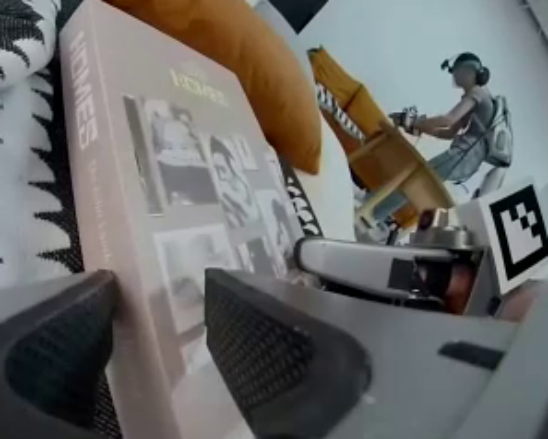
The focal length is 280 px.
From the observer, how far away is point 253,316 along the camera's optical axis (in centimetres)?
8.6

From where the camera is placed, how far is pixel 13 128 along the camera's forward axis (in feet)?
0.262

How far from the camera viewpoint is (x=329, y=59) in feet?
7.636

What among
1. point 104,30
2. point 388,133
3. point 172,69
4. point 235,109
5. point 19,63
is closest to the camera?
point 19,63

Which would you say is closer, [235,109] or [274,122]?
[235,109]

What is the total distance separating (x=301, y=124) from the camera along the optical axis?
0.375 metres

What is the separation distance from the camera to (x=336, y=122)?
6.997 ft

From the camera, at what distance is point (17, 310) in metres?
0.052

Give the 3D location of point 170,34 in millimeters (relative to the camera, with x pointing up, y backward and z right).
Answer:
(182, -222, -91)

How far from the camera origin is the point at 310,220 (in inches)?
14.21

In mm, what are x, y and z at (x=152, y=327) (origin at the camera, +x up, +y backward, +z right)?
(-42, -99, -42)

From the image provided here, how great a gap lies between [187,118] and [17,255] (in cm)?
10.2

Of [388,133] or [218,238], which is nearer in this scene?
[218,238]

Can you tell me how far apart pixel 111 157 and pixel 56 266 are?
0.054 m

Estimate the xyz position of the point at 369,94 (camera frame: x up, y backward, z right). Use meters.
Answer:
(1.052, -2.490, 0.926)

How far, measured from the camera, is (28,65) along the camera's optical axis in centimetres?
7.3

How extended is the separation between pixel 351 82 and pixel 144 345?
2.778 metres

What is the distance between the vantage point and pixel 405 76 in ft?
8.428

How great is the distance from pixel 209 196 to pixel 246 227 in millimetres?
30

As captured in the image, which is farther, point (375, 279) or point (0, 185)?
point (375, 279)

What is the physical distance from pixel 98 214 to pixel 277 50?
0.317m

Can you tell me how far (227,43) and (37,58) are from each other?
0.226 metres

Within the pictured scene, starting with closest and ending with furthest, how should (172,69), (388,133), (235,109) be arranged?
(172,69) < (235,109) < (388,133)
